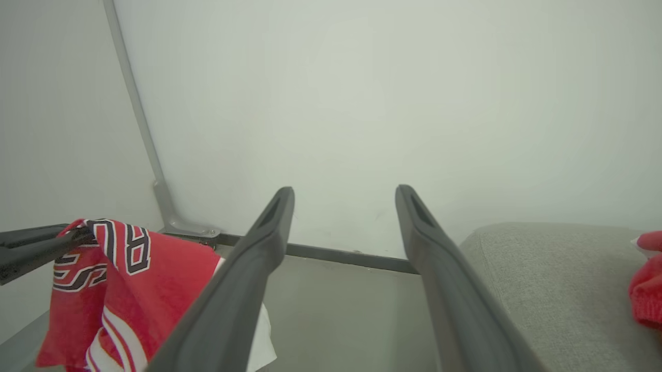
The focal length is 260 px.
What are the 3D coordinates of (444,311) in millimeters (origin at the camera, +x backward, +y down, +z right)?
(-67, 28, 30)

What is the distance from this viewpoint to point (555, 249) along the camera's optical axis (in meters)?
0.336

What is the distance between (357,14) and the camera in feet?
1.750

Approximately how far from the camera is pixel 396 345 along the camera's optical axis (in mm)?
620

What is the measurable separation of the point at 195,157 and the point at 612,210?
114.0cm

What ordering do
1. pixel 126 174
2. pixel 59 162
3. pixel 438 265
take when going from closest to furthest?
pixel 438 265 < pixel 59 162 < pixel 126 174

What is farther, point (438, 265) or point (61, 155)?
point (61, 155)

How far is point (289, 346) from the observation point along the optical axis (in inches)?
24.55

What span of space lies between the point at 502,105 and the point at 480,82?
0.067 meters

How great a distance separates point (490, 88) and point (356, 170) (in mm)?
351

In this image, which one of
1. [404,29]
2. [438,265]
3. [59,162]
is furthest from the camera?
[59,162]

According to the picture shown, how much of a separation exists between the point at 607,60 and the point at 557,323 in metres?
0.522

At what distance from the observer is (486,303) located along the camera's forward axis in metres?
0.063

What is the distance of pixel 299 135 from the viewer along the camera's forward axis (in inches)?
27.58

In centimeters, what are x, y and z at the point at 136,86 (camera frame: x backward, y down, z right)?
(-77.2, -37.1, -60.4)

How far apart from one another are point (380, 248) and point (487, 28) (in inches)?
23.41

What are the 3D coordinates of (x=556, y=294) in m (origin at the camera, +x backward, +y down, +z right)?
(-0.277, 0.099, 0.252)

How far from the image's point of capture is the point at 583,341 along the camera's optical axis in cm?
22.6

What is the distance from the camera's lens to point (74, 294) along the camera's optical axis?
8.94 inches

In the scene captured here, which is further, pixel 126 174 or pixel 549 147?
pixel 126 174

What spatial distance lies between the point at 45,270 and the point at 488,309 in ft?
2.970

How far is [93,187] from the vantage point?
0.690 meters

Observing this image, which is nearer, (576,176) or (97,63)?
(576,176)
